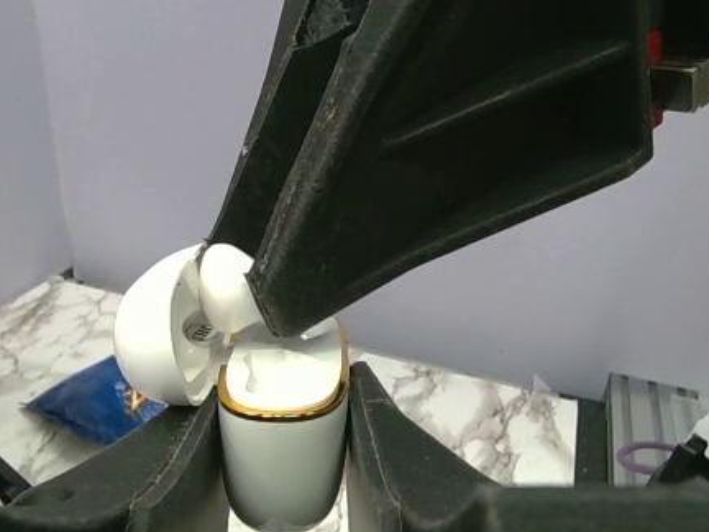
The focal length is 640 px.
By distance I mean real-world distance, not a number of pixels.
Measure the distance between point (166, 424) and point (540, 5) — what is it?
9.7 cm

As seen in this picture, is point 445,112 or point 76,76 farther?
point 76,76

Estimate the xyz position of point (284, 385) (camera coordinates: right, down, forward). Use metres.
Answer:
(-0.012, 0.020, 0.105)

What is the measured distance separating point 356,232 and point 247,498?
49 mm

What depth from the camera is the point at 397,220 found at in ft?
0.387

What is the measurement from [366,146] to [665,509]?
0.276 feet

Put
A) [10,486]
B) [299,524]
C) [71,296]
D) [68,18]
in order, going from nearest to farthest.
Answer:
[299,524], [10,486], [68,18], [71,296]

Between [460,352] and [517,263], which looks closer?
[517,263]

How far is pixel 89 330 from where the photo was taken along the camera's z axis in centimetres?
76.9

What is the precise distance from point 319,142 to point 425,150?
20 millimetres

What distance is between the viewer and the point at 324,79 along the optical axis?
0.426 ft

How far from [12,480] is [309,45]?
50.9 cm

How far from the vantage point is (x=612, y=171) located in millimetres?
125

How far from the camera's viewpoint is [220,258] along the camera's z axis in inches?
4.80

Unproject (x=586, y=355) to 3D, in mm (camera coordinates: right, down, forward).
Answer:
(261, 101, 734)

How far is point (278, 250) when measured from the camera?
0.110m

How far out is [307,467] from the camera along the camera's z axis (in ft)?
0.339

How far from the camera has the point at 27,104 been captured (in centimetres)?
79.5

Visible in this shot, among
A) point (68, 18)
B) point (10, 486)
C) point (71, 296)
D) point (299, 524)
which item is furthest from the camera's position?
point (71, 296)

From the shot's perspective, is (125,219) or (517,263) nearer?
(517,263)

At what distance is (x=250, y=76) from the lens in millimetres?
730

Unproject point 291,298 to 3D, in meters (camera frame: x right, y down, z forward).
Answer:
(-0.011, 0.006, 0.112)

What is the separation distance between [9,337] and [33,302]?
0.086 metres
